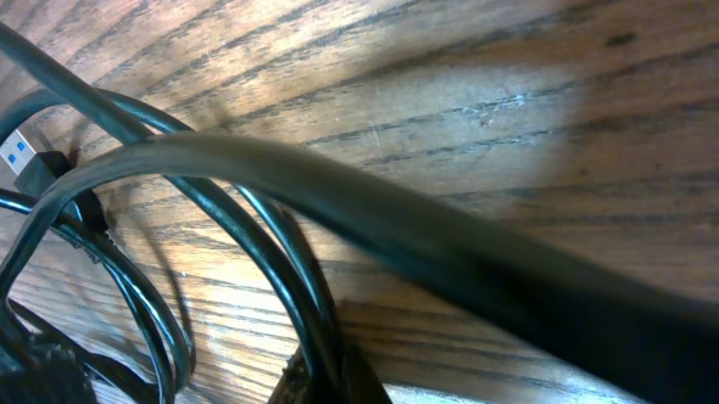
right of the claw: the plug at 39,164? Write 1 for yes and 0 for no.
0

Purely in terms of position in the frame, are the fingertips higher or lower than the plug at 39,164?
lower

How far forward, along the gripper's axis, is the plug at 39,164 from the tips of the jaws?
1.7 inches

